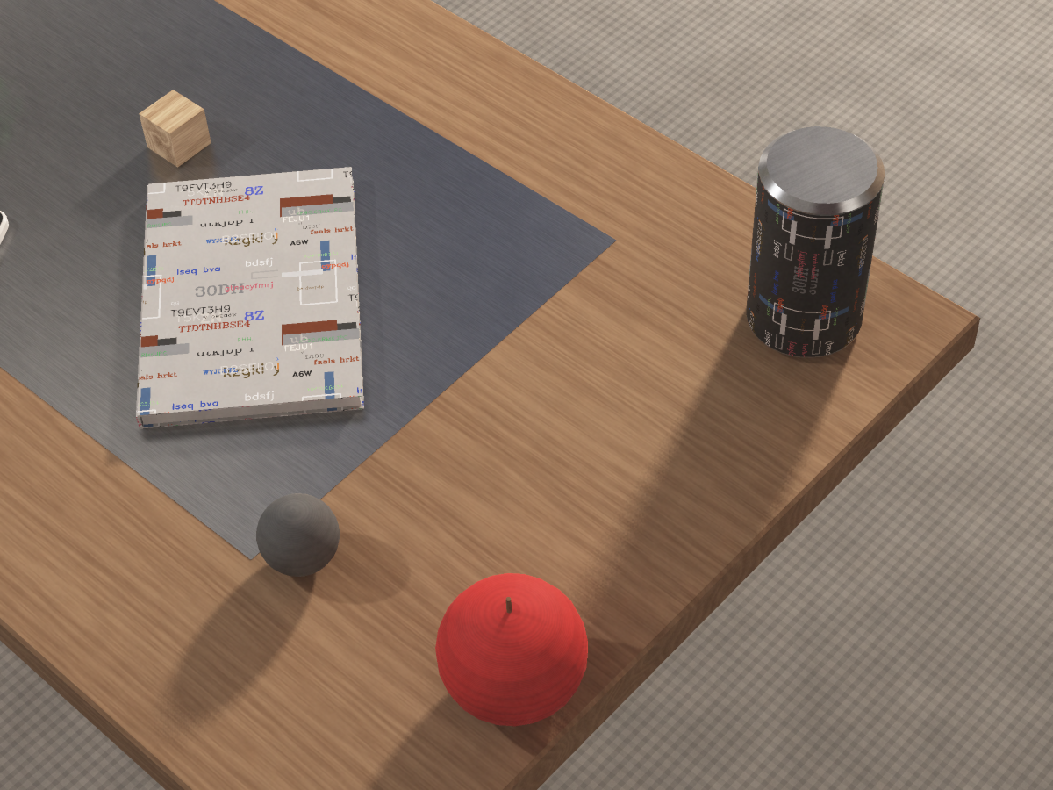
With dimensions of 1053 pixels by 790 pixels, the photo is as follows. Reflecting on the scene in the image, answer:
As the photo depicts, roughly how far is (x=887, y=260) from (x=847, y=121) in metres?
0.228

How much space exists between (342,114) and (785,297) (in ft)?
1.107

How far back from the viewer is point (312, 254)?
1.148 meters

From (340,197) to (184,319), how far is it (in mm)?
127

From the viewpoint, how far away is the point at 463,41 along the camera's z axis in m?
1.283

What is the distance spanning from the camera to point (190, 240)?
3.799 ft

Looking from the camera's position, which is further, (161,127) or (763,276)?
(161,127)

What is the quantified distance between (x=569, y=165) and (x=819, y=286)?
0.720ft

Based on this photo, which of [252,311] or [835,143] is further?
[252,311]

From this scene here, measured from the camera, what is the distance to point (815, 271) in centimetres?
104.2

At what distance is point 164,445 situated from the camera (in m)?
1.075

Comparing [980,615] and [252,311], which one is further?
[980,615]

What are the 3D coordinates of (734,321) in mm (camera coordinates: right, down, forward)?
(120, -42, 1121)

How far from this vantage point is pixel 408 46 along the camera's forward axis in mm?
1282

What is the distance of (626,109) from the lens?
7.712 ft

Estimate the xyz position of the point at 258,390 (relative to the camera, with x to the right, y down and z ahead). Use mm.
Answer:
(-149, -3, 1083)

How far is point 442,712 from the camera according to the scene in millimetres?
964
